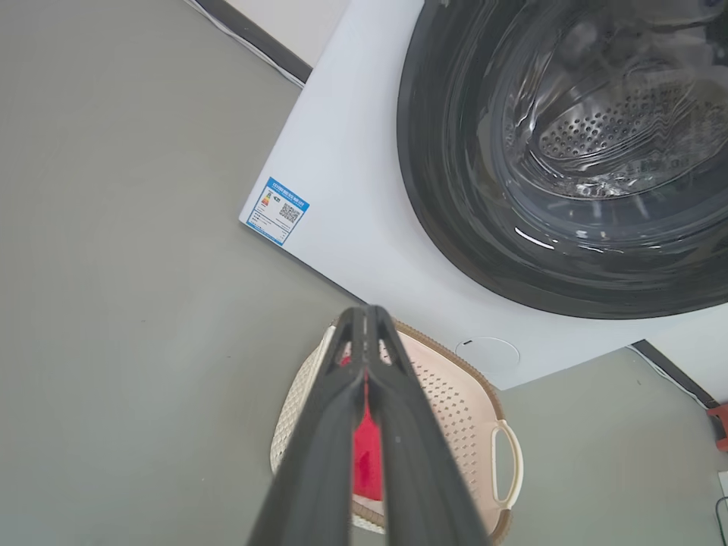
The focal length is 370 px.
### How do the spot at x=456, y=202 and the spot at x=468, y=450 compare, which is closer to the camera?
The spot at x=456, y=202.

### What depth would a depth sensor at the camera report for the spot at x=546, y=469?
69.5cm.

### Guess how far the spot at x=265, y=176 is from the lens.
52.0cm.

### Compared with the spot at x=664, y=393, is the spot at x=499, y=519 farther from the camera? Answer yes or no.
No.

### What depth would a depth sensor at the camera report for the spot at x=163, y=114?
65.7cm.

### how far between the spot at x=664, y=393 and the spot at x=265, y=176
131.9cm.

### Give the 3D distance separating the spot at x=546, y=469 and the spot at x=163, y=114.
96.6cm.

